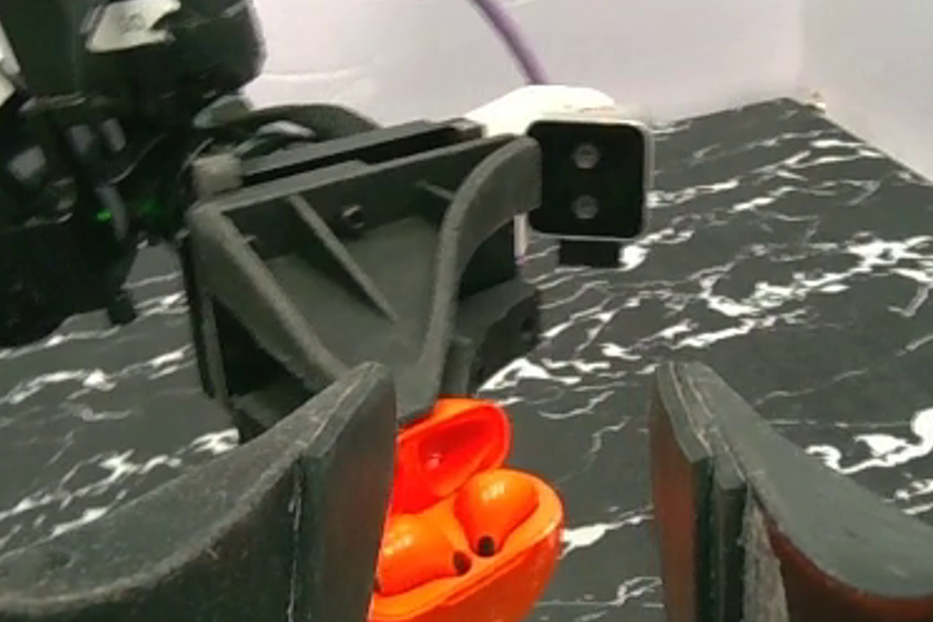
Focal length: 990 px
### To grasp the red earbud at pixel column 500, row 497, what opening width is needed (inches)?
0.5 in

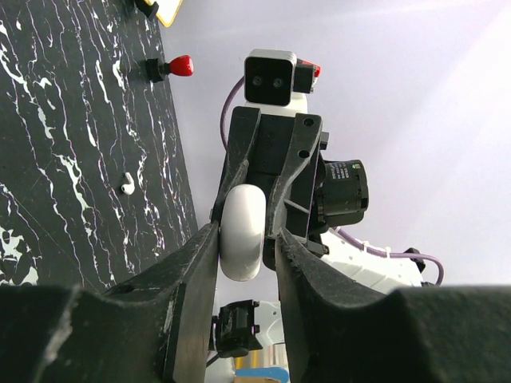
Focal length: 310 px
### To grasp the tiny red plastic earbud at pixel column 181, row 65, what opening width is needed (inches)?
1.6 in

